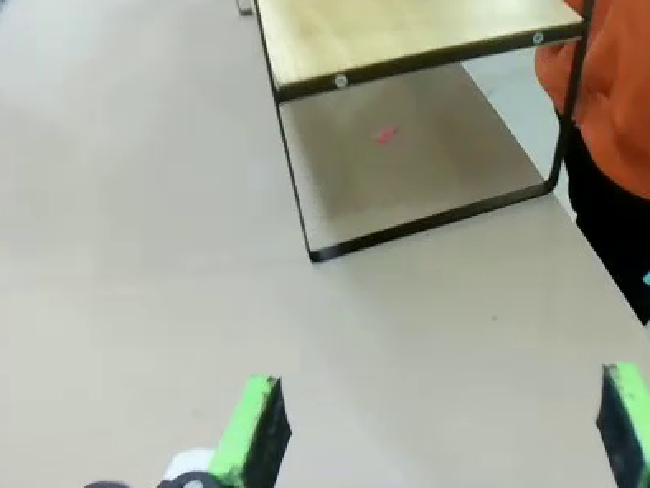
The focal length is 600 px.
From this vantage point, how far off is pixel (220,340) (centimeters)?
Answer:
about 42 cm
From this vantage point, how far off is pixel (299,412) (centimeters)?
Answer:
about 38 cm
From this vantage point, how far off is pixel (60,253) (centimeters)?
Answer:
about 49 cm
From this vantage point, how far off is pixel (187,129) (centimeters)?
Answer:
about 57 cm
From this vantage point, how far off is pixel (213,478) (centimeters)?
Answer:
about 10 cm
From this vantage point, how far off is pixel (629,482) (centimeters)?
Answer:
about 10 cm
